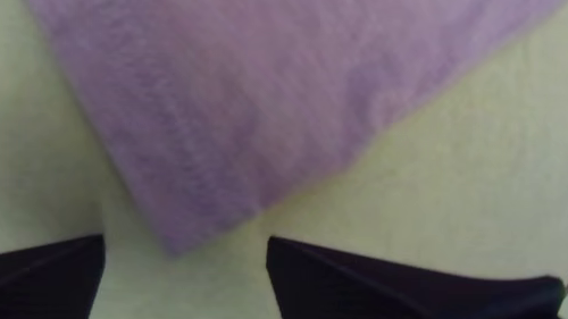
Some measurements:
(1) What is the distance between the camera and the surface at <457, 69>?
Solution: About 15.0 cm from the camera.
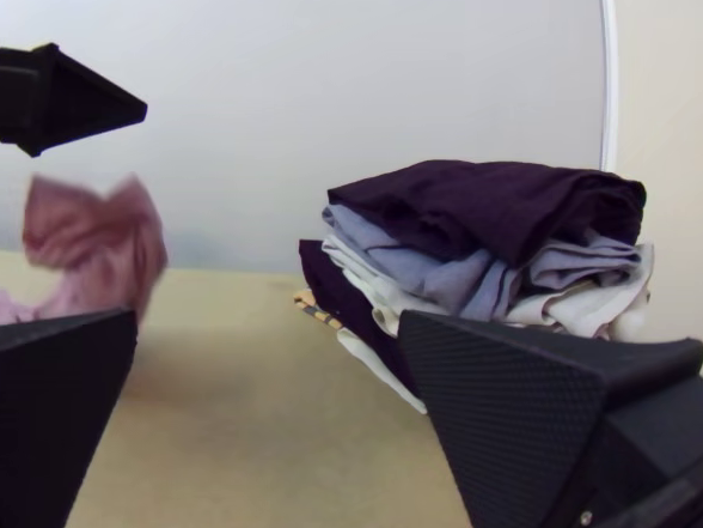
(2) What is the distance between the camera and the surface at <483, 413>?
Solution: About 7.6 cm from the camera.
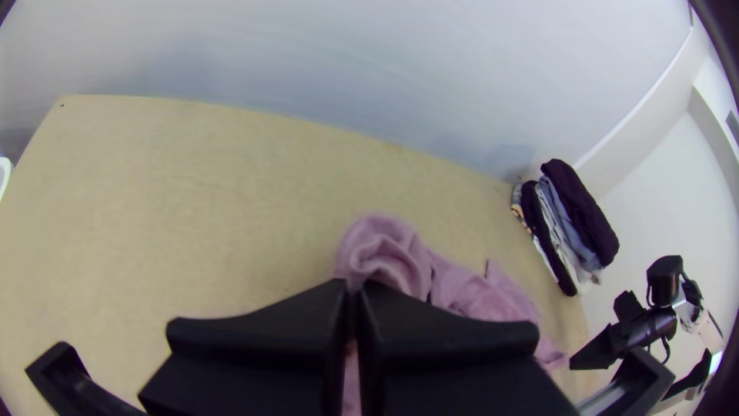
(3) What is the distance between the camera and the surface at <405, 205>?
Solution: About 37.7 cm from the camera.
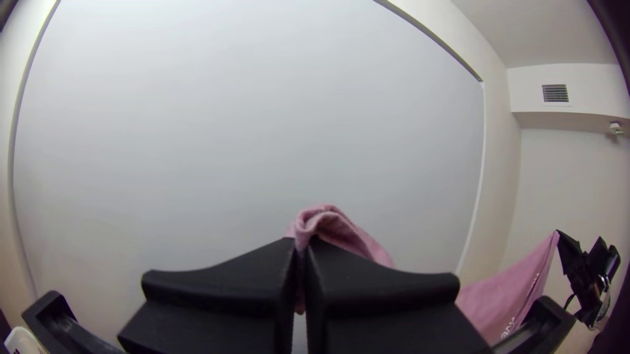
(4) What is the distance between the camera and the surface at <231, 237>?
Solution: About 52.8 cm from the camera.
